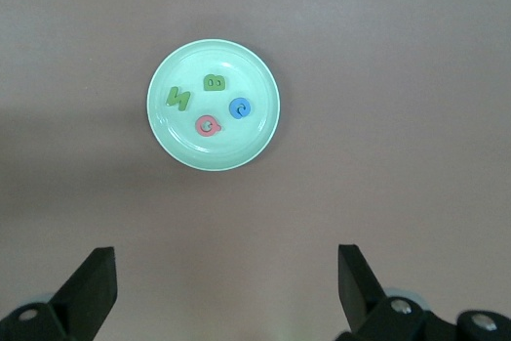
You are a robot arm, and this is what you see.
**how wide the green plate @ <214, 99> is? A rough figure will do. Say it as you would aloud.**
Twenty centimetres

